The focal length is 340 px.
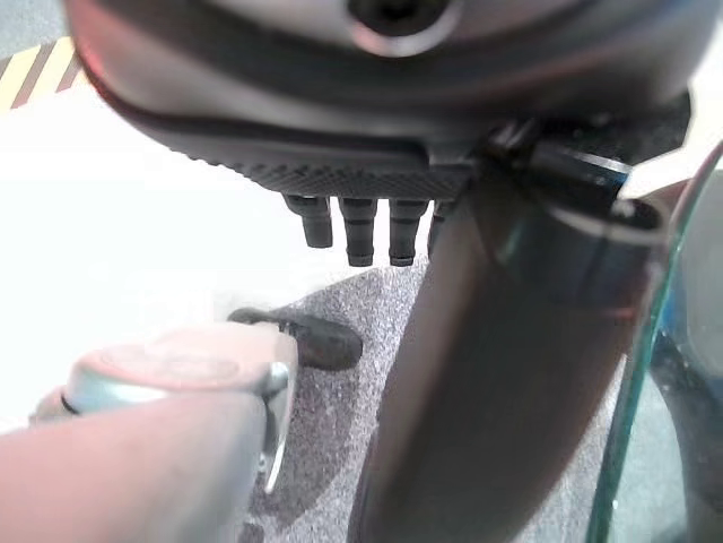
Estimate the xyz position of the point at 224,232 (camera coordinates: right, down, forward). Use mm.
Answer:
(-242, -86, 536)

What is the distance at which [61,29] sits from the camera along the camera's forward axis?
20.76 inches

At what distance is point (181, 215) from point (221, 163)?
538mm

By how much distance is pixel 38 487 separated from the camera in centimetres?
9.0

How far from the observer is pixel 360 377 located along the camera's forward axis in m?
0.550

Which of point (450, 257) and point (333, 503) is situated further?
point (333, 503)

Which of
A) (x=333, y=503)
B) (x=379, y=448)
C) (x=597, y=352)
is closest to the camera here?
(x=597, y=352)

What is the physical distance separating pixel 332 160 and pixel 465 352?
0.045 m

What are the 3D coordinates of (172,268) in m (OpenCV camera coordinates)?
(-0.311, -0.028, 0.516)

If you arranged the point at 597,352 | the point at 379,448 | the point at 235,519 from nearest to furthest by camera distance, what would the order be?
1. the point at 597,352
2. the point at 379,448
3. the point at 235,519

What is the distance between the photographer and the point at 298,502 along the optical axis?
1.689ft

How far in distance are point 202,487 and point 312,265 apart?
44.7 centimetres

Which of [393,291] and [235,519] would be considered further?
[393,291]

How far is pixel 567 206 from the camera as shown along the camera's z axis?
0.183 ft

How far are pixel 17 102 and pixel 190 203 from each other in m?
0.297

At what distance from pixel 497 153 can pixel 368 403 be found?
530 mm

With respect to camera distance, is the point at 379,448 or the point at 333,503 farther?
the point at 333,503

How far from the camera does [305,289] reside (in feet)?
1.812

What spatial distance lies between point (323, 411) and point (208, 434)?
40.7cm

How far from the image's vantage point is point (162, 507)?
0.109 m

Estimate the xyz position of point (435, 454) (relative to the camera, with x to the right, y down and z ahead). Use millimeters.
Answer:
(13, 39, 80)

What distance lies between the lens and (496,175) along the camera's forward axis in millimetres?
61

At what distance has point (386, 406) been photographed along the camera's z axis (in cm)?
9.6
